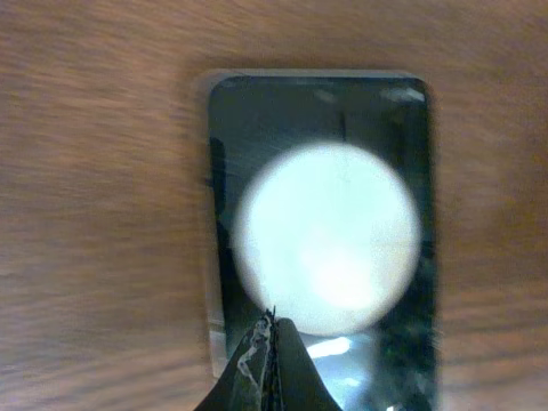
Input: Tell me how far it is between the spot at pixel x=187, y=264 and the spot at pixel x=48, y=377. [centimetres] Return JSON.
Output: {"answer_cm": 4.6}
Input: Can you estimate how far the spot at pixel x=95, y=123 is from the spot at pixel x=309, y=218 in centimetres? Return JSON.
Output: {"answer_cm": 6.5}
Input: Which one's nearer, the spot at pixel x=48, y=377 or the spot at pixel x=458, y=61? Return JSON.
Output: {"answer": "spot at pixel x=48, y=377"}
Input: the depth at the spot at pixel x=95, y=123 in centimetres? Return JSON.
Output: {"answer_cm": 9.7}
Input: How far off is the spot at pixel x=309, y=218 from whoever took this picture in centimetres? Return JSON.
Output: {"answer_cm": 11.4}
